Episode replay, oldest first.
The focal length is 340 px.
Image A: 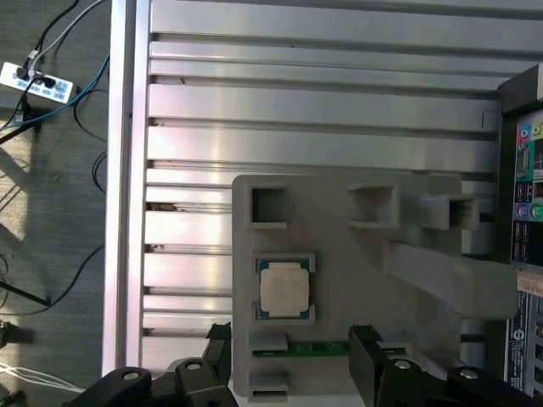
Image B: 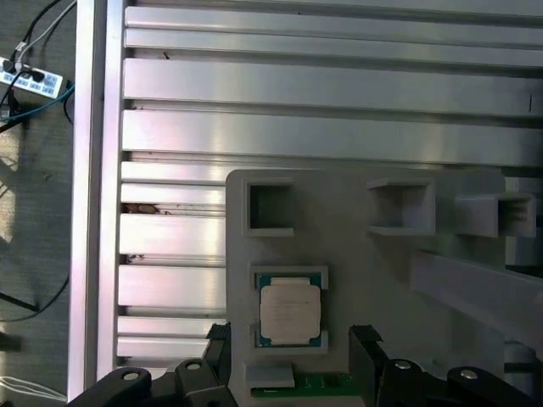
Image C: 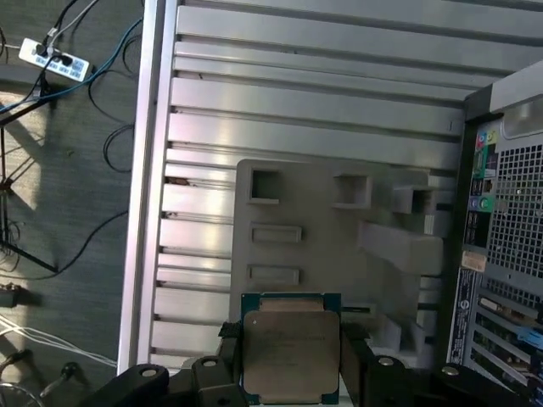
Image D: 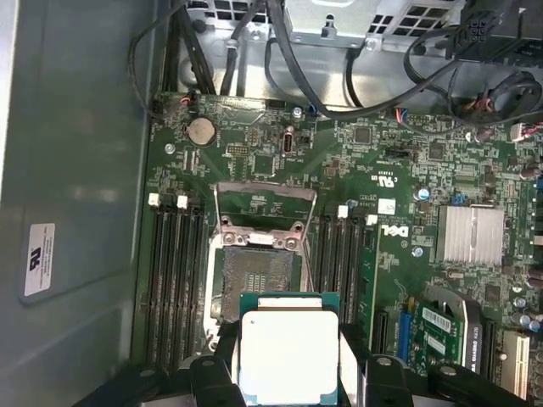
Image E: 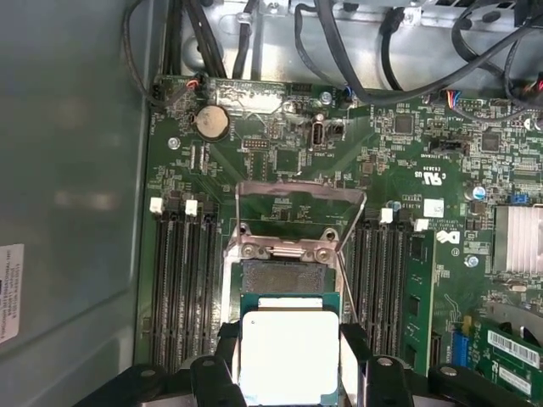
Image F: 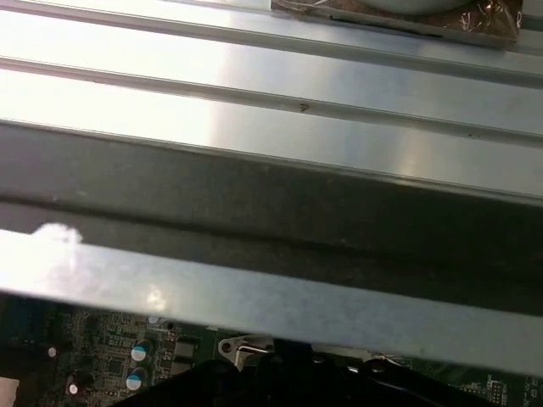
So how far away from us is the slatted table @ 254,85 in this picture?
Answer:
I'd estimate 22.0 cm.
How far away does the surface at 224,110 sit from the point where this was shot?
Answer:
Looks like 21.9 cm.
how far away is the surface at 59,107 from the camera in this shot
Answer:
Maybe 21.2 cm.
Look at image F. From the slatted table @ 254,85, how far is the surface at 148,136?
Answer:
Somewhere around 7.7 cm.
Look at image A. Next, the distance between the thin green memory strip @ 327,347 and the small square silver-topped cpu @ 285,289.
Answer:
6.7 cm
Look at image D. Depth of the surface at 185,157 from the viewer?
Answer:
25.7 cm, roughly.
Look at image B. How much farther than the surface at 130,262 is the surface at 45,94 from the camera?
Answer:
Estimated 77.3 cm.
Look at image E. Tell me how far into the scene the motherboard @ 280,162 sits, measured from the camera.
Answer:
Approximately 21.7 cm.
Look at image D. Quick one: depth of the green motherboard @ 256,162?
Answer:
The depth is 25.8 cm.
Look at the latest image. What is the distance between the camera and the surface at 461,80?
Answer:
About 22.1 cm from the camera.
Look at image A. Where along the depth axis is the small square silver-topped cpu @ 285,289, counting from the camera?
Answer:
It's about 29.6 cm away.
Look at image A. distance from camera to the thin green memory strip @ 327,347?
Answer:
Roughly 30.2 cm.
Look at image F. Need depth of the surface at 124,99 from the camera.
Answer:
The surface at 124,99 sits about 21.6 cm away.
